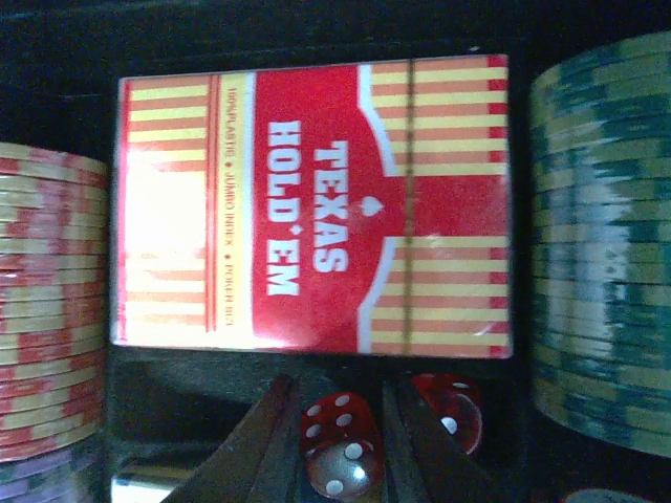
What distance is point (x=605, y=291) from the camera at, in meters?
0.071 metres
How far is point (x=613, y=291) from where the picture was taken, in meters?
0.070 metres
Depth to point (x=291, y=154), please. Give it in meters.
0.092 metres
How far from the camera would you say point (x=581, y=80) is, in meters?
0.074 metres
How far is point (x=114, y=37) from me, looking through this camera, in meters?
0.092 metres
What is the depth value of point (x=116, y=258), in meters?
0.098 metres
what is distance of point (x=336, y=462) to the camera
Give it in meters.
0.085 metres
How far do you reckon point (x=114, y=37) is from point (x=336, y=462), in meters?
0.105 metres
